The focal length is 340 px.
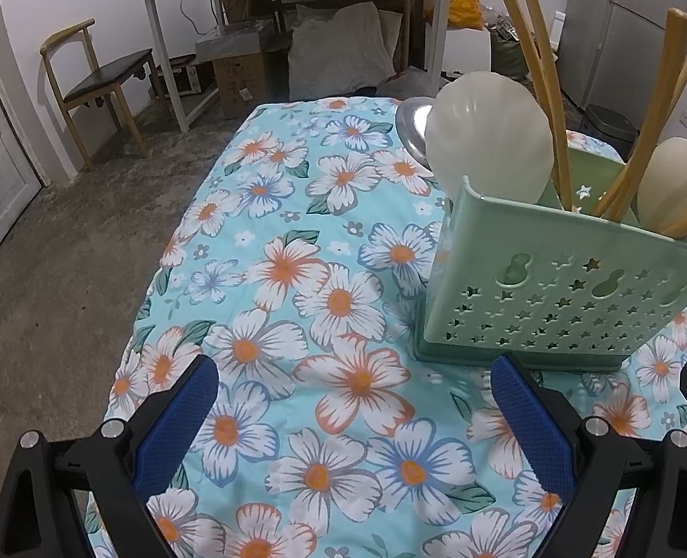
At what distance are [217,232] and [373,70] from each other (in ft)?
4.806

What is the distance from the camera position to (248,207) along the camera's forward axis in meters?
0.308

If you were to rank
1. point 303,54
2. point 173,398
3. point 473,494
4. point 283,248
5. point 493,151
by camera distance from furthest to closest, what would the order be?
point 303,54 → point 283,248 → point 473,494 → point 493,151 → point 173,398

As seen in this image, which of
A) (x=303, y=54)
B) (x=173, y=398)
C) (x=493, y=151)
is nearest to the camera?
(x=173, y=398)

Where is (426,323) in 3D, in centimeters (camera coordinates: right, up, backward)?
(5.3, -2.8, -21.2)

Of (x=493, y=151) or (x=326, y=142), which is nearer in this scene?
(x=493, y=151)

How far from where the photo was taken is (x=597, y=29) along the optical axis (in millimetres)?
1064

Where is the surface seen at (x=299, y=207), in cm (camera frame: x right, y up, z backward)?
(-4.0, 6.4, -30.1)

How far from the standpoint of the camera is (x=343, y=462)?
0.609ft

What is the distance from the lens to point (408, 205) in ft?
0.969

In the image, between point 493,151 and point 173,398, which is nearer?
point 173,398

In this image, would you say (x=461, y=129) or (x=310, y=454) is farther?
(x=310, y=454)

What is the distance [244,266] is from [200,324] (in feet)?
0.209

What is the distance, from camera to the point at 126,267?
93.5 centimetres

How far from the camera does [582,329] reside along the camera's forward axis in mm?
175

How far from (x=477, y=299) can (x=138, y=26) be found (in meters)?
2.176

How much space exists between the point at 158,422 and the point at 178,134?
1.654 metres

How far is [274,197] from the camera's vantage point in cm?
31.2

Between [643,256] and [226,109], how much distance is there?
1.620 meters

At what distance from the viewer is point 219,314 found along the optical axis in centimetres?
23.4

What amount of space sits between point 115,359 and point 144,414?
0.915 m

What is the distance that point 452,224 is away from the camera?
152 millimetres

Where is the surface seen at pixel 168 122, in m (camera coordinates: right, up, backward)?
(-0.909, 0.792, -1.460)
